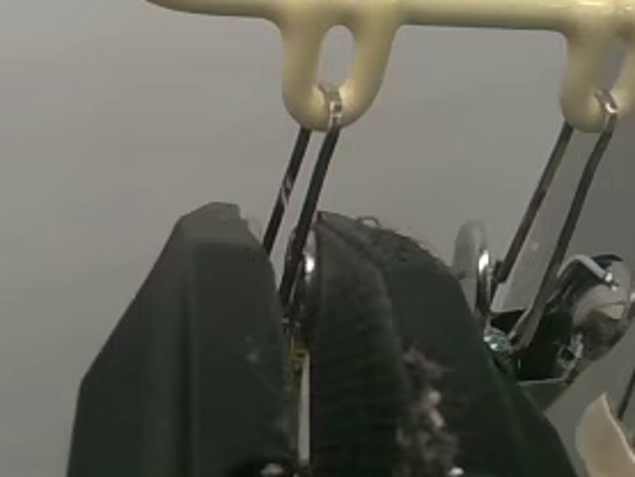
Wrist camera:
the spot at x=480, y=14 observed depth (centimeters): 14.8
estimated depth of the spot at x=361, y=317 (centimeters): 7.9
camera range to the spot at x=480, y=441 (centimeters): 6.8
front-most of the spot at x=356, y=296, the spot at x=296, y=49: spot at x=356, y=296
